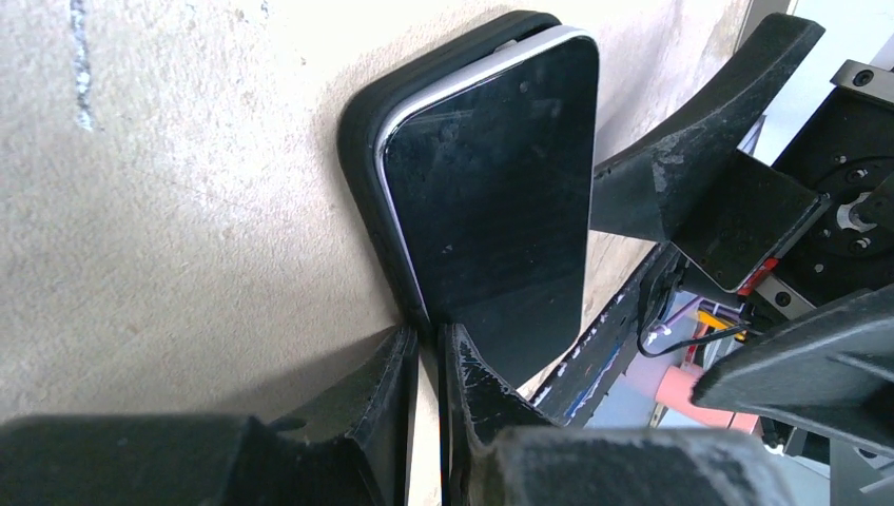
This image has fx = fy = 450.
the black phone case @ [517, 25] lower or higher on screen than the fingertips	Higher
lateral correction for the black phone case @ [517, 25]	Right
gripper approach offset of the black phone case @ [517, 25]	1.6 in
